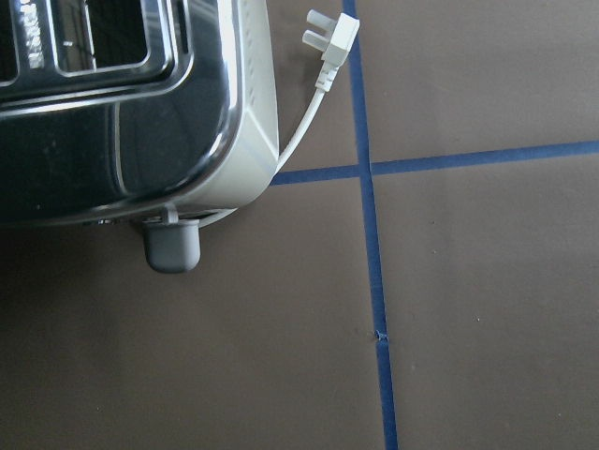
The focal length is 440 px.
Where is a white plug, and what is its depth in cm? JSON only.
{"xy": [335, 42], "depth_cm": 30.9}
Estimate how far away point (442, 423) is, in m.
0.347
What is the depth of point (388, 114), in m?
0.343
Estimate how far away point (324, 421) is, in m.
0.351
